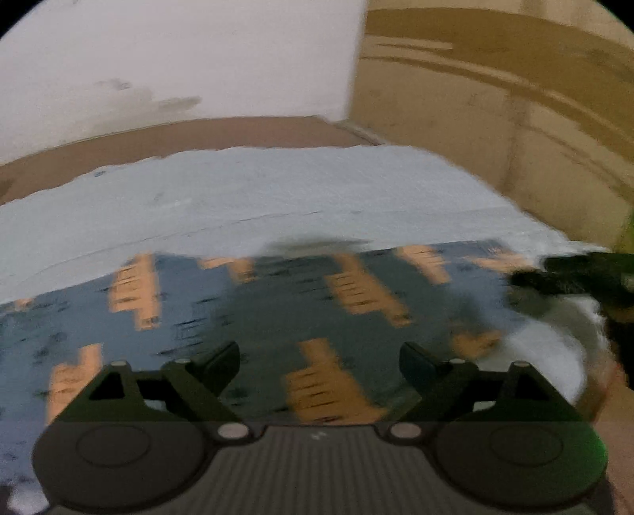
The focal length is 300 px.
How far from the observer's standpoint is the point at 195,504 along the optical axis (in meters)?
0.034

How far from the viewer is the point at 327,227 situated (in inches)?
13.67

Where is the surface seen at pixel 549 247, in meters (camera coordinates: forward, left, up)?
(0.391, -0.392, 0.045)

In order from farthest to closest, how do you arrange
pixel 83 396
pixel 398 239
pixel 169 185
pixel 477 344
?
1. pixel 169 185
2. pixel 398 239
3. pixel 477 344
4. pixel 83 396

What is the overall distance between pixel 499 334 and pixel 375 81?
126.6 centimetres

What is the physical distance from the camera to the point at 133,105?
0.921m

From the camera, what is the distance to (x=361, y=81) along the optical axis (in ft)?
3.849

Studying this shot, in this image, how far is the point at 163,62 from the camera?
861 millimetres

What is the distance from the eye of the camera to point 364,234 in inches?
13.74

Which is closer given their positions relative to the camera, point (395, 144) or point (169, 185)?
point (169, 185)

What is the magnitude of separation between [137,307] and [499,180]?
892mm

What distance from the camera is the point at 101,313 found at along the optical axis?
19.1 cm

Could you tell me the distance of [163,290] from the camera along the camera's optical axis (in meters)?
0.224

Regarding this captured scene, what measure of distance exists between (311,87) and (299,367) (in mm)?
1409

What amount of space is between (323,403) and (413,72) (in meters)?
1.168

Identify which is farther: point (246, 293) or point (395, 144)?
point (395, 144)

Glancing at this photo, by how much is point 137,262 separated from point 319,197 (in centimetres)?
25.7

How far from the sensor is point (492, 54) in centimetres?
57.6

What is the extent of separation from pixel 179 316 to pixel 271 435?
17.7cm

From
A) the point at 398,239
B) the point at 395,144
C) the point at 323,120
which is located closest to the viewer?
the point at 398,239

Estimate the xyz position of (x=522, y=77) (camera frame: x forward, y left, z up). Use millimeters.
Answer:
(525, -555, 544)

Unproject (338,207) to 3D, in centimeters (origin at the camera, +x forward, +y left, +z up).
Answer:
(39.0, -2.3, 9.0)
